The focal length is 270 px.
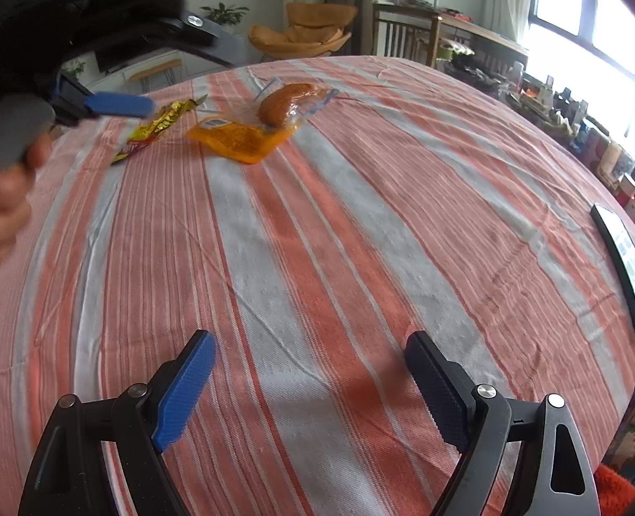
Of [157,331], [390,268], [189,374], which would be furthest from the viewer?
[390,268]

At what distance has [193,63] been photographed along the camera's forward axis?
182.3 cm

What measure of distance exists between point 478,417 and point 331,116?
0.281 metres

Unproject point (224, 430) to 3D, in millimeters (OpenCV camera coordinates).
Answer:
(-38, 72, 92)

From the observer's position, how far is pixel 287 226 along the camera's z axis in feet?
0.533

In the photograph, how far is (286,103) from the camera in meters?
0.249

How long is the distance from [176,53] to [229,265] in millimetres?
2693

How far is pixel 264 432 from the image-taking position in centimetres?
9.3

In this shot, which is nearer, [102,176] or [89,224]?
[89,224]

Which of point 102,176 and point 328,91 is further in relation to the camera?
point 328,91

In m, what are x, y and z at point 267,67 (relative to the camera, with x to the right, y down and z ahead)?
(-0.090, -0.359, 0.418)

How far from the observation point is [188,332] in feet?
0.390

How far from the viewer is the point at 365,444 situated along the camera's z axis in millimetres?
90

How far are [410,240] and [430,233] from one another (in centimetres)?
1.6

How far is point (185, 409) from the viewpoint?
75mm

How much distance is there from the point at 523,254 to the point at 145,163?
1.082 feet

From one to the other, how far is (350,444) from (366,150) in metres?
0.210

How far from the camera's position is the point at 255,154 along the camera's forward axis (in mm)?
211

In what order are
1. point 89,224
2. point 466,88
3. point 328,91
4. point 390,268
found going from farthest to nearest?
point 466,88 > point 328,91 > point 89,224 > point 390,268

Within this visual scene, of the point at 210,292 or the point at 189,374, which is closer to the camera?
the point at 189,374

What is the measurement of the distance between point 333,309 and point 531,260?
5.69 inches

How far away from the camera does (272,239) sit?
0.156 metres

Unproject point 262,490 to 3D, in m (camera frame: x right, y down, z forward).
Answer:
(-0.020, 0.092, 0.077)
